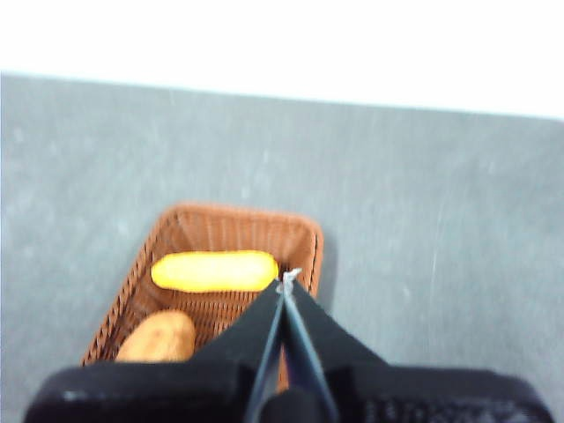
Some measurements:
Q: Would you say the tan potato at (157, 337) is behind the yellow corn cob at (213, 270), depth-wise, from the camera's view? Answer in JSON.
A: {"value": false}
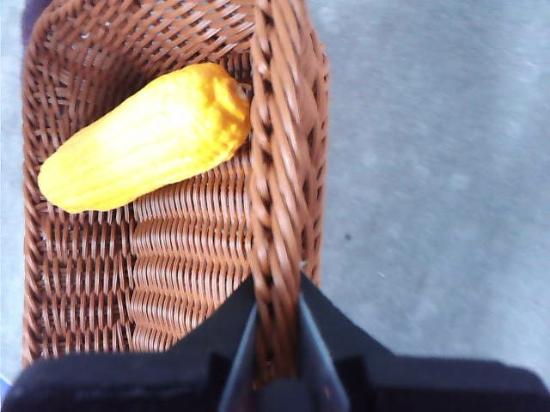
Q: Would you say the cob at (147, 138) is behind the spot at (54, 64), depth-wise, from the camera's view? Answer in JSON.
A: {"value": false}
